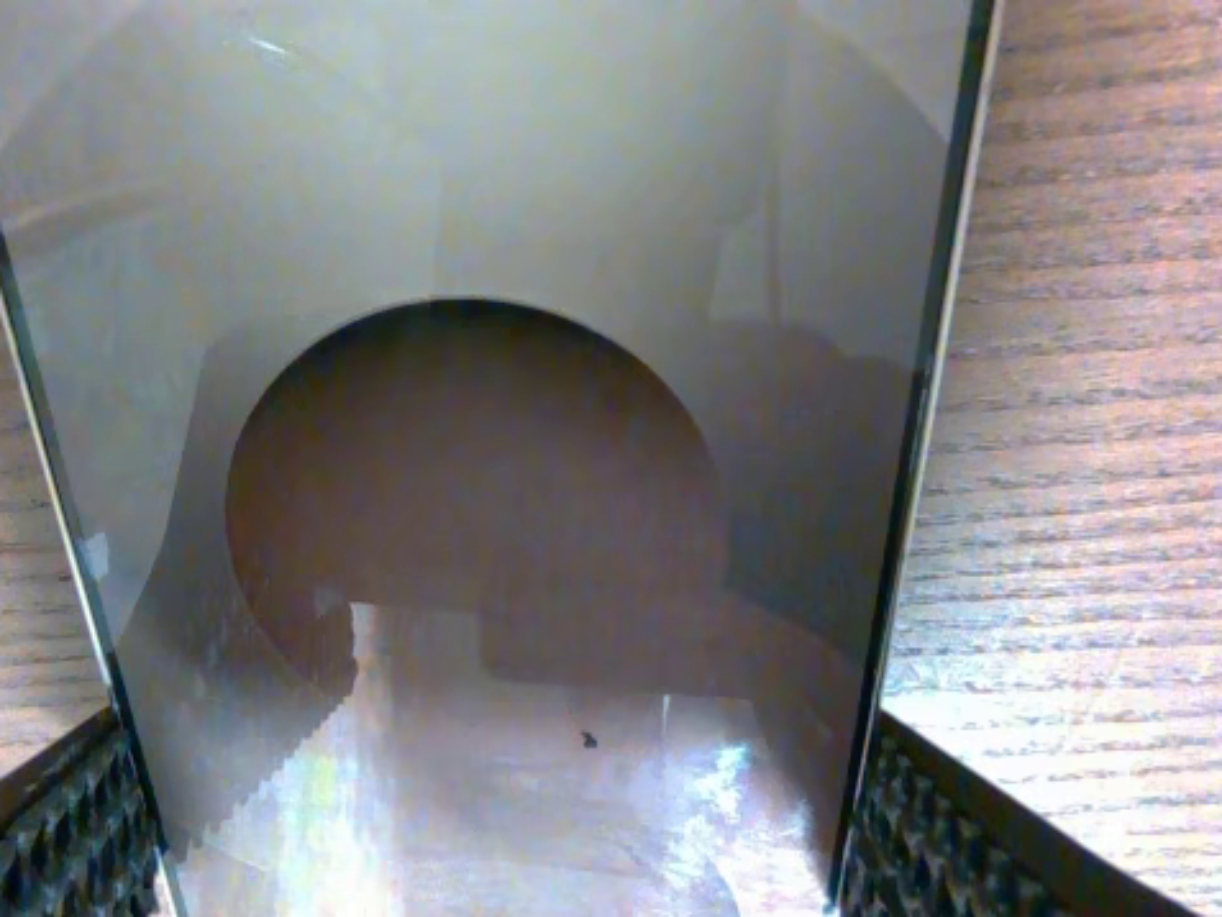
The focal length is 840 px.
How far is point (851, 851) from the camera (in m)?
0.09
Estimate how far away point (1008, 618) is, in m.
0.09
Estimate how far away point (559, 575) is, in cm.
7.9
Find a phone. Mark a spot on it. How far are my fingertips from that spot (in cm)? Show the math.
Where the fingertips would meet: at (507, 757), depth ≈ 9.5 cm
Phone: at (472, 270), depth ≈ 6.8 cm
Forward = object depth - fingertip depth = 6.8 - 9.5 = -2.7 cm
Right of the fingertips ≈ -0.3 cm
Down from the fingertips ≈ -4.9 cm
Total distance = sqrt(forward^2 + right^2 + down^2) = sqrt((-2.7)^2 + (-0.3)^2 + (-4.9)^2) = 5.6 cm
